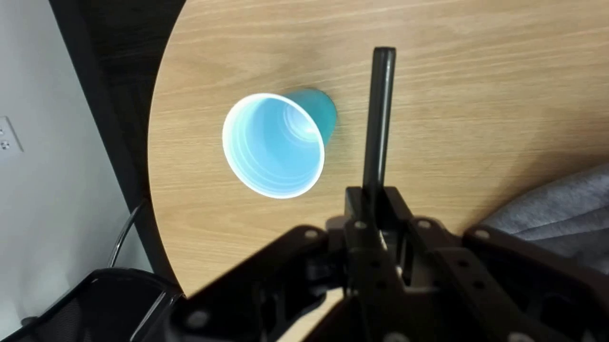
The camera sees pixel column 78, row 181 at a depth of 130 cm.
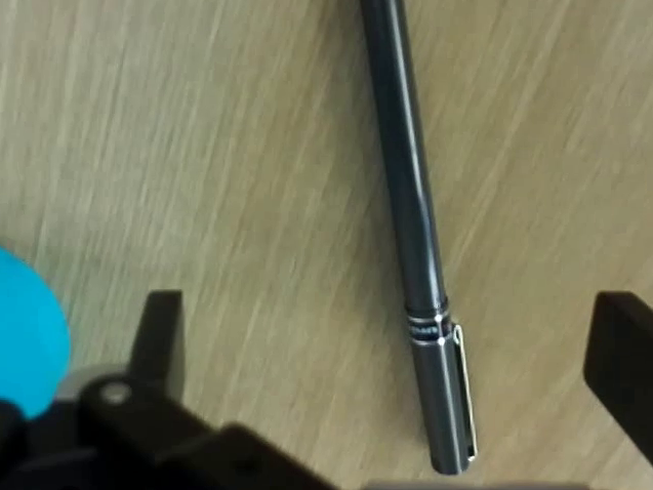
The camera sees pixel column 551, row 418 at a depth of 21 cm.
